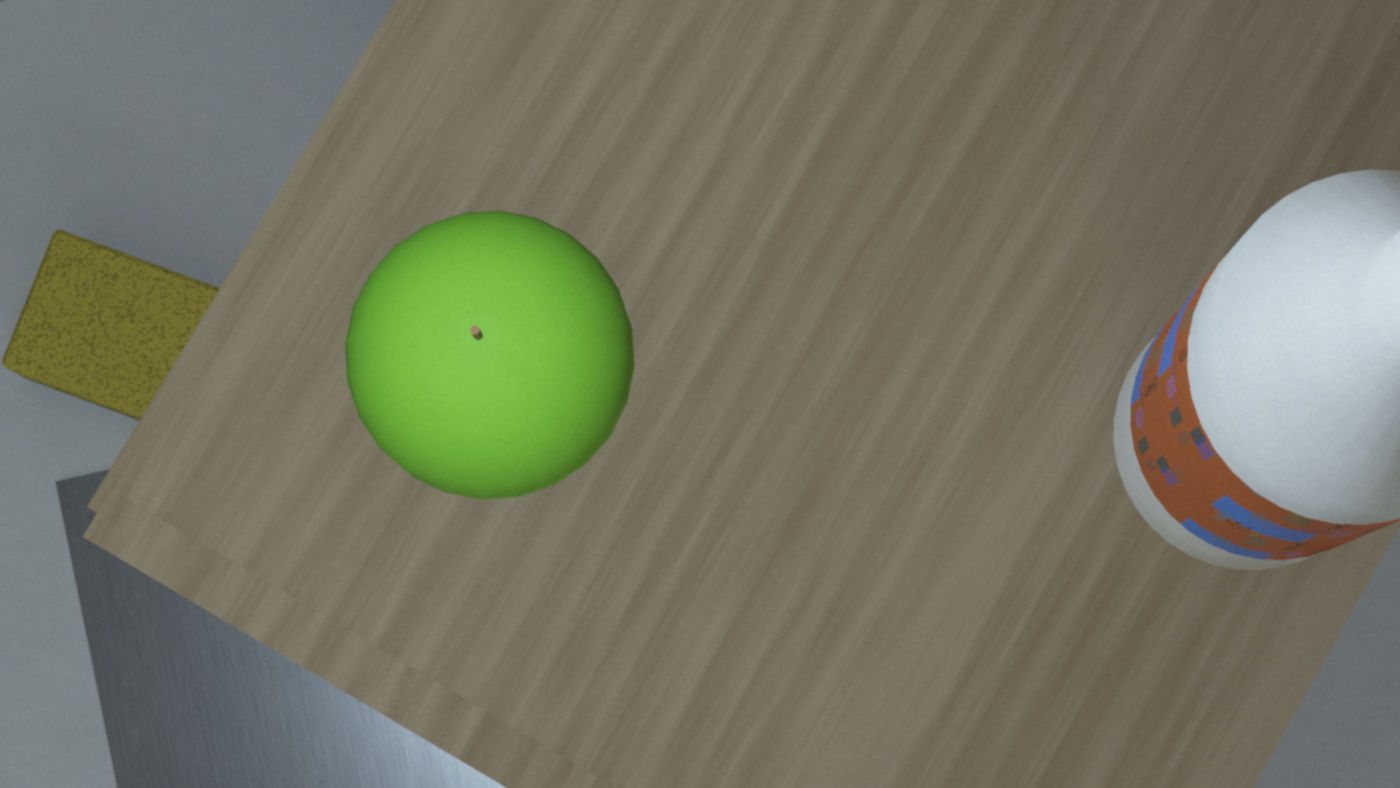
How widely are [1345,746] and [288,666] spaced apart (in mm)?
455

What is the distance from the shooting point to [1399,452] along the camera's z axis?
644mm

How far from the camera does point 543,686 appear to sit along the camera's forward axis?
2.789 feet

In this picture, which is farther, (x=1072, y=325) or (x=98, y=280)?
(x=98, y=280)

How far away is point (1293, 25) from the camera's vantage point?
870 mm

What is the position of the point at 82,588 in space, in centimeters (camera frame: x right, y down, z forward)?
(-26.8, 8.4, 132.2)

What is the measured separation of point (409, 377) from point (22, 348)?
1.802 feet

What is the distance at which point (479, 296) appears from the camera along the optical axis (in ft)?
2.601

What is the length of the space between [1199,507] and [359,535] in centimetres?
23.8

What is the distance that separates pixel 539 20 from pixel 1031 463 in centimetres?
18.9

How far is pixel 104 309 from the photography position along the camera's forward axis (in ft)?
4.270

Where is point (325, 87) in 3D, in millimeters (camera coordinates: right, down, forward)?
(-166, -136, 1349)

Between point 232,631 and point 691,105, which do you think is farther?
point 232,631

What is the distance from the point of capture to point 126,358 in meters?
1.298

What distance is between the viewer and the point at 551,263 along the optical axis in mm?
802

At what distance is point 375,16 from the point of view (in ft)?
4.439

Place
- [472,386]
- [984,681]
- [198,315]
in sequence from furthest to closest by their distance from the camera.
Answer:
1. [198,315]
2. [984,681]
3. [472,386]

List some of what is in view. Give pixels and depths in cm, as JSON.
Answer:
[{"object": "sponge", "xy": [104, 324], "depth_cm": 130.1}]
